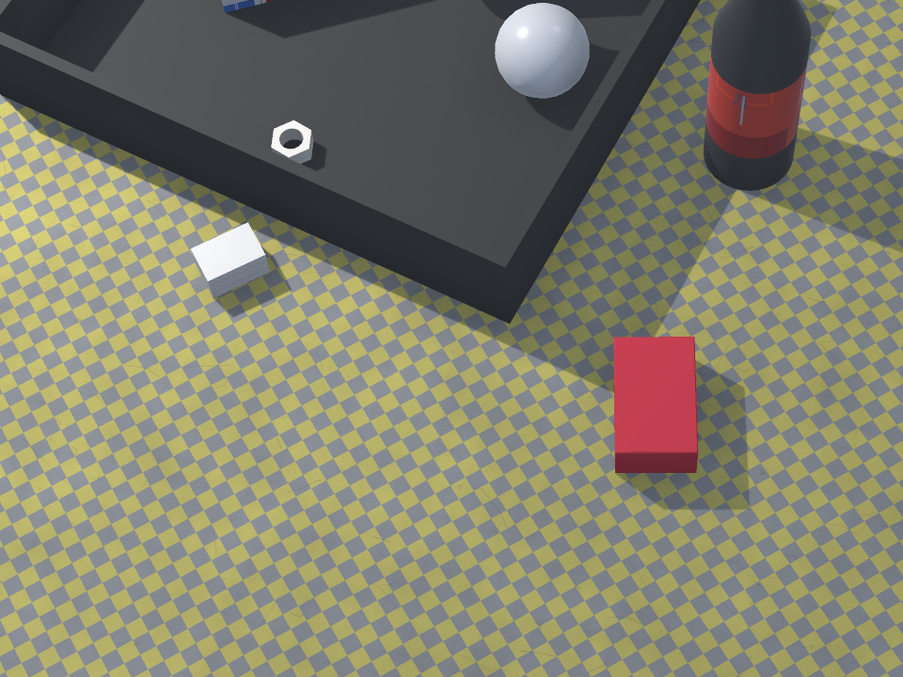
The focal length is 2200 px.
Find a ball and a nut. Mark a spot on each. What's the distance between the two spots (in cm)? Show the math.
Ball: pixel (542, 50), depth ≈ 144.5 cm
Nut: pixel (292, 133), depth ≈ 148.7 cm
Gap across the image ≈ 17.5 cm
Depth gap = 148.7 - 144.5 = 4.2 cm
Total distance = √(gap across the image² + depth gap²) = √(17.5² + 4.2²) = 18.0 cm
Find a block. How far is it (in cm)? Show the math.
Location: (230, 259)
Edge pixels: (200, 274), (260, 246)
Span in pixels = √((260 - 200)² + (274 - 246)²) = 66 px
Real span ≈ 4.3 cm
Distance = focal length · real span / span in pixels = 2200 · 4.3 / 66 = 143.3 cm
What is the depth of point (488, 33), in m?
1.52
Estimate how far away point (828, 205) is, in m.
1.45
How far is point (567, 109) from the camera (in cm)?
149.1
